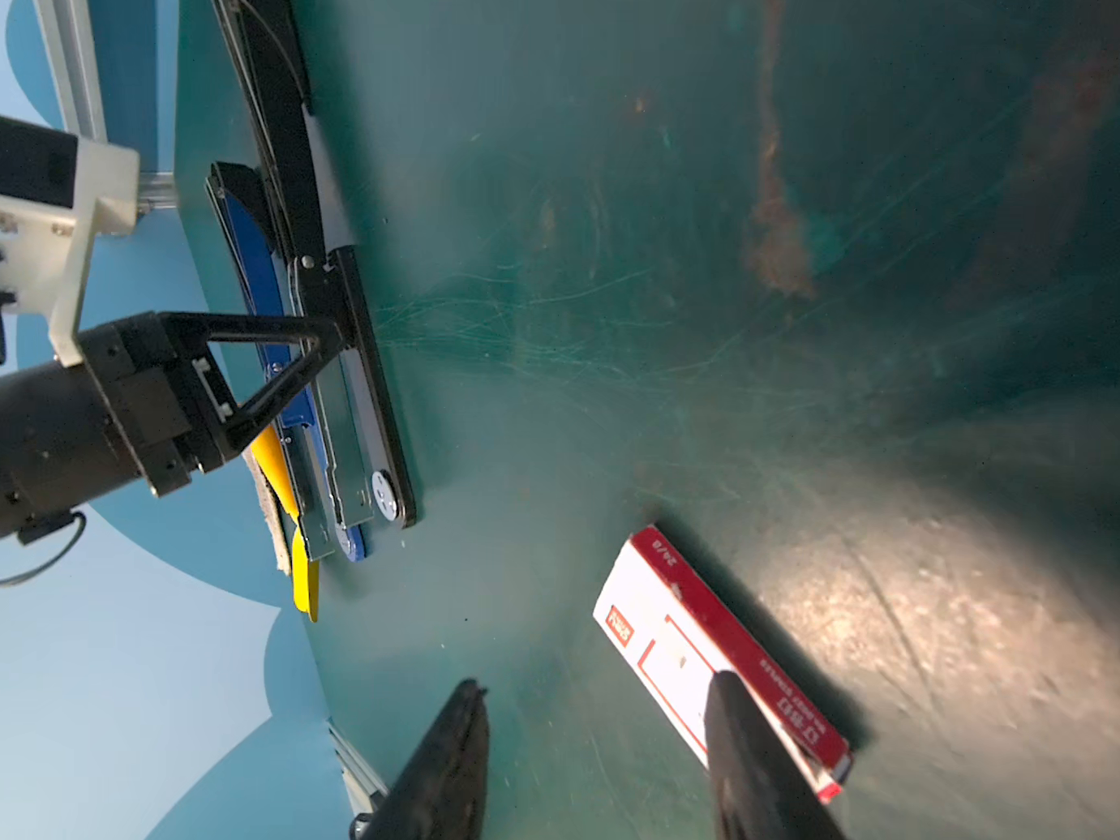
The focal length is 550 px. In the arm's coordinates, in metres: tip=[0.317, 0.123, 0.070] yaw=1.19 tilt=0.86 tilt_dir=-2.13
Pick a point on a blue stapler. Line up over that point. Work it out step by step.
Blue stapler: at (257, 283)
Going straight down, the gripper lands at: (769, 558)
Gap right in the picture ≈ -0.393 m
Gap up in the picture ≈ 0.020 m
Picture right, in the arm's axes = (cos(yaw), sin(yaw)) = (cos(1.19), sin(1.19)) = (0.372, 0.928)
Picture up, in the arm's axes = (-sin(yaw), cos(yaw)) = (-0.928, 0.372)
Move = gap right × picture right + gap up × picture up = -0.393 × (0.372, 0.928) + 0.020 × (-0.928, 0.372) = (-0.165, -0.357) m
Target = tip + move = (0.317, 0.123) + (-0.165, -0.357) = (0.152, -0.234) m
Distance to move = √((-0.165)² + (-0.357)²) = 0.393 m
Lined up before the move (within 0.02 m)? 0.393 ≥ 0.02, so no
